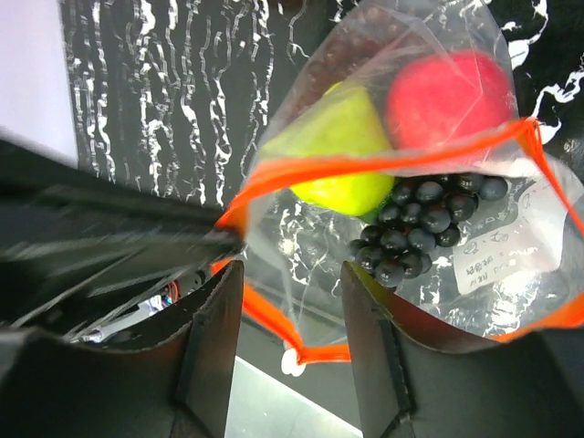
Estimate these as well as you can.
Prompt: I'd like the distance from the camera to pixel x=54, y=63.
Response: roughly 62.8 cm

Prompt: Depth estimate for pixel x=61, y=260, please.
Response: roughly 11.3 cm

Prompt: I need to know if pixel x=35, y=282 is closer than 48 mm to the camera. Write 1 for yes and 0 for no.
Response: 0

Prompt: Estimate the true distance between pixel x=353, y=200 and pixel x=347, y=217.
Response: roughly 14.3 cm

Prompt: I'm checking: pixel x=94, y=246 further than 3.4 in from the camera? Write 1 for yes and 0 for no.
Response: 1

